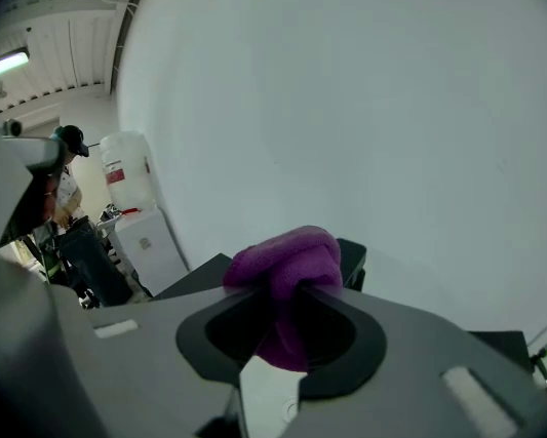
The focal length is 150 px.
[INFO] depth to point 261,101: 197 mm
[INFO] depth to point 278,167: 233 mm
[INFO] point 207,185 distance to camera: 387 mm
